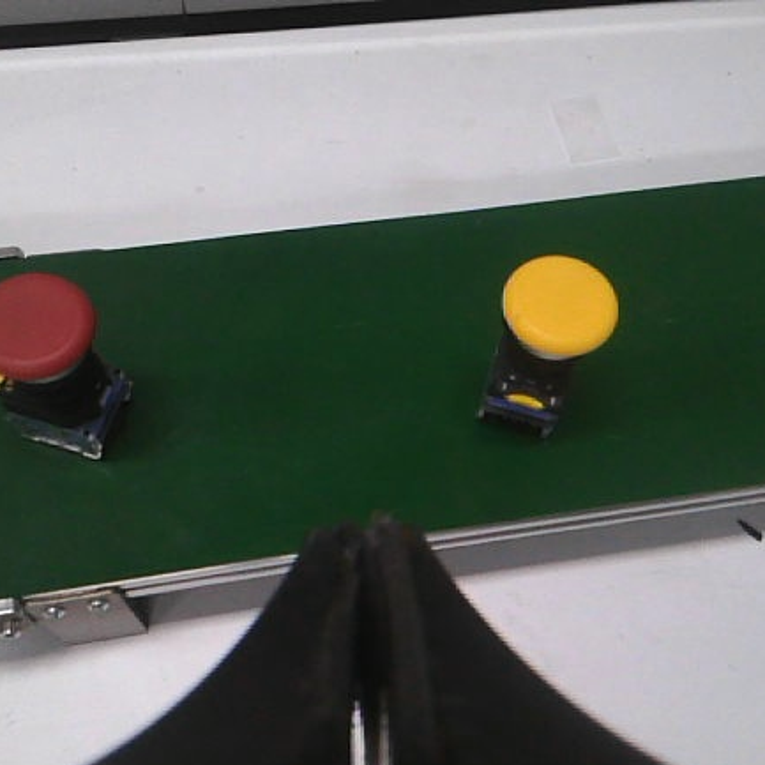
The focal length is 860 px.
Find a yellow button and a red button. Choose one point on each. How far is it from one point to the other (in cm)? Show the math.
Yellow button: pixel (559, 301), depth ≈ 28.0 cm
Red button: pixel (32, 325), depth ≈ 26.6 cm
Offset across the image ≈ 16.5 cm
Depth offset = 28.0 - 26.6 = 1.4 cm
Total distance = sqrt(offset across the image^2 + depth offset^2) = sqrt(16.5^2 + 1.4^2) = 16.6 cm
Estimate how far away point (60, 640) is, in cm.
36.8
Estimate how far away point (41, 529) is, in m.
0.32
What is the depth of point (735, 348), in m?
0.36
